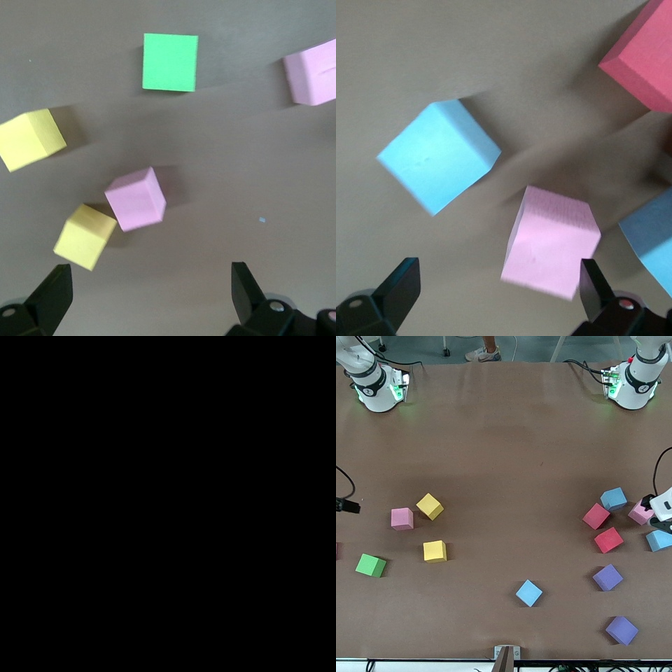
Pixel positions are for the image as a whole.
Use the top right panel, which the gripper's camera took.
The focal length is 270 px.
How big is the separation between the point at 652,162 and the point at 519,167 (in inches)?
4.66

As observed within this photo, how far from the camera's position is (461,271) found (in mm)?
289

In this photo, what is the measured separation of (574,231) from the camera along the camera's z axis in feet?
0.65

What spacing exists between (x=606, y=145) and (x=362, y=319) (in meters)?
0.21

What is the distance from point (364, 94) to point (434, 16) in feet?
0.30

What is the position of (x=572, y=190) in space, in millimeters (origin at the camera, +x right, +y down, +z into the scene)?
(64, 21, 249)

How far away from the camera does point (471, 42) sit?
0.739ft

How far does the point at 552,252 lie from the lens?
0.20 metres

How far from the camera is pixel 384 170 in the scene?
0.878ft

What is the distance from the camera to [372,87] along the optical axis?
9.70 inches

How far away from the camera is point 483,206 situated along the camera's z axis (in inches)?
10.43

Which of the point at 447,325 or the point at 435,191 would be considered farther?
the point at 447,325

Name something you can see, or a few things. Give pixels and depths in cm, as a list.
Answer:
- pink block (551, 242): 20.2 cm

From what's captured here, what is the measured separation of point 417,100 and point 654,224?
0.23 m

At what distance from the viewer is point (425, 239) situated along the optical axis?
0.28 meters

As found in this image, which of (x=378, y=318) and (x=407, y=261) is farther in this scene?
(x=407, y=261)

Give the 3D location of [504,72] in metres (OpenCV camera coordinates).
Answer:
(0.001, -0.080, 0.228)

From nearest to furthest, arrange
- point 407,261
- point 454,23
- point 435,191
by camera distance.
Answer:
1. point 407,261
2. point 435,191
3. point 454,23
